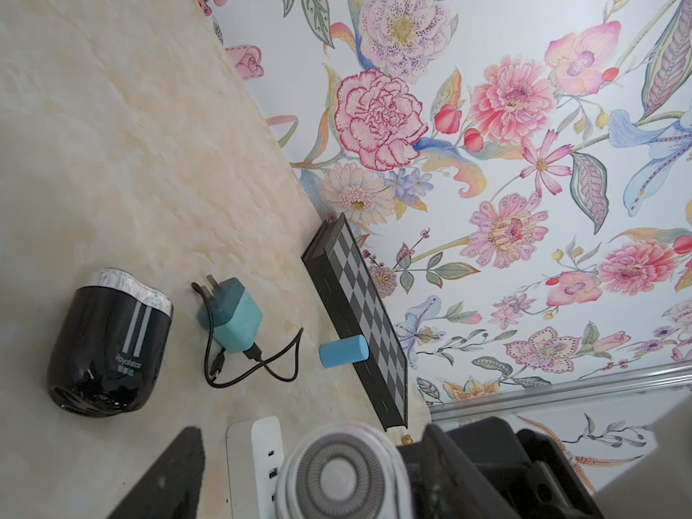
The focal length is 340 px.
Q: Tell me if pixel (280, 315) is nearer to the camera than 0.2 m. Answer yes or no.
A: No.
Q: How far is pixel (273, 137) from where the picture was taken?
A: 0.524 m.
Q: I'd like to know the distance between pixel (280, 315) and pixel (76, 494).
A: 0.242 m.
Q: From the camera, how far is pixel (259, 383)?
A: 0.318 m.
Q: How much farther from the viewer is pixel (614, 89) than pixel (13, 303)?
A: 0.354 m.
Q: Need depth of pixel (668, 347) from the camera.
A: 0.820 m.
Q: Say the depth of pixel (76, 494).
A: 0.161 m.
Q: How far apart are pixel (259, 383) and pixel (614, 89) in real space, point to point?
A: 0.591 m.
